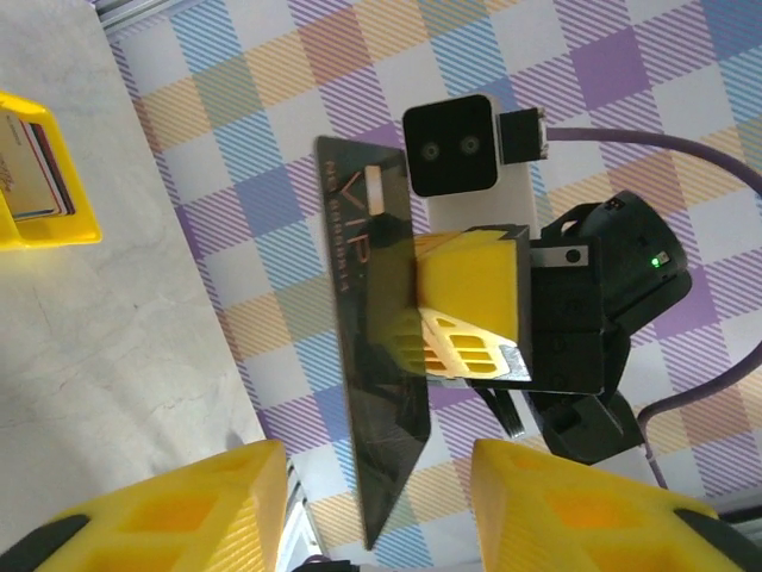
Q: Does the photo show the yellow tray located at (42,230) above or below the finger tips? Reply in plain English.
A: The yellow tray located at (42,230) appears above the finger tips in the photo.
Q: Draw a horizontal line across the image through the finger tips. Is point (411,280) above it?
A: Yes.
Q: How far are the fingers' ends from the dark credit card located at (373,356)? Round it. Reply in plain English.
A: Measured at the fingertips, my distance to the dark credit card located at (373,356) is 2 centimetres.
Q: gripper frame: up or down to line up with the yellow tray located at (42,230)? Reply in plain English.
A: In gripper coordinates, pointing straight at the yellow tray located at (42,230) requires the gripper to move down.
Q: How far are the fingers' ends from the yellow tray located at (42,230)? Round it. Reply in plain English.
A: Measured at the fingertips, my distance to the yellow tray located at (42,230) is 40 centimetres.
